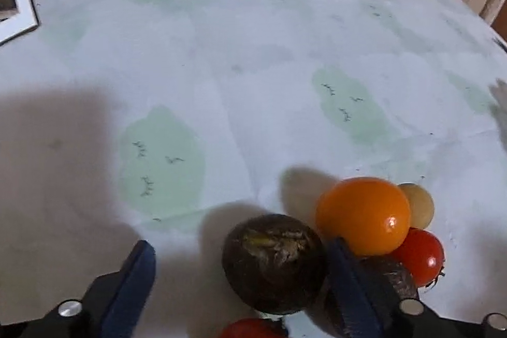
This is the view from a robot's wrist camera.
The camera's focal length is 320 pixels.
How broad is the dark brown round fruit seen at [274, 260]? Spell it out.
four centimetres
